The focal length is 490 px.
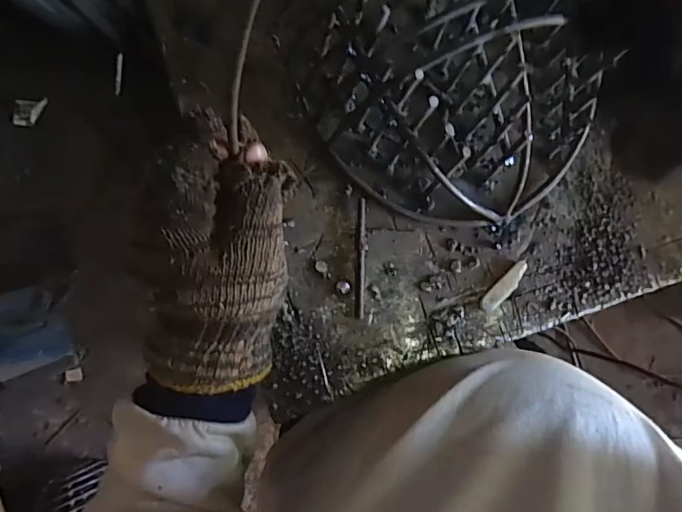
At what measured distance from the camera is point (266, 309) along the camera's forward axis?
284 millimetres

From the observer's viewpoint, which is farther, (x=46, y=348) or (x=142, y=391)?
(x=46, y=348)

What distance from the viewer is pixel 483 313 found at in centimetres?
36.5

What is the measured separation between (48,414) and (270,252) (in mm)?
1200

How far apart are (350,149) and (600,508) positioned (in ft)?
0.87

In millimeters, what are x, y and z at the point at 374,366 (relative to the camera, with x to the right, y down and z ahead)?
(24, 79, 352)

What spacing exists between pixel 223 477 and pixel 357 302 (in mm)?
140

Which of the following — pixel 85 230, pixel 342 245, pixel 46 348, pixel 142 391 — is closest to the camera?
pixel 142 391

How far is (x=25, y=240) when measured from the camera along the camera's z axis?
1238 millimetres

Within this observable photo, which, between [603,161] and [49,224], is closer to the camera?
[603,161]

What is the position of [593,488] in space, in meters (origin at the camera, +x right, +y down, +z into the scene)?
(0.112, 0.103, 0.214)

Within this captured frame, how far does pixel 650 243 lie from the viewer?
1.264 ft

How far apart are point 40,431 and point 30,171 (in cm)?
67.7

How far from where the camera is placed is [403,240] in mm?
363

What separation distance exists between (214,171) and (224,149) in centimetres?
1.4

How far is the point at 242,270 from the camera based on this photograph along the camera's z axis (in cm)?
26.7

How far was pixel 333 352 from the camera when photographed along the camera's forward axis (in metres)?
0.35

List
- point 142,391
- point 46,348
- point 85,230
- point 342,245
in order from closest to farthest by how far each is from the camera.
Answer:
1. point 142,391
2. point 342,245
3. point 46,348
4. point 85,230

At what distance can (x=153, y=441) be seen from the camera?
27.3cm

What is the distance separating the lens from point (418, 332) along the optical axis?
0.36 metres

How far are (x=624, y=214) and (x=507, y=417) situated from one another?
0.23 metres

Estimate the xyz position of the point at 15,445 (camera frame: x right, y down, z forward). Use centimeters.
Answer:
(-74.9, 43.5, 116.6)

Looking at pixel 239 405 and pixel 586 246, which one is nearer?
pixel 239 405
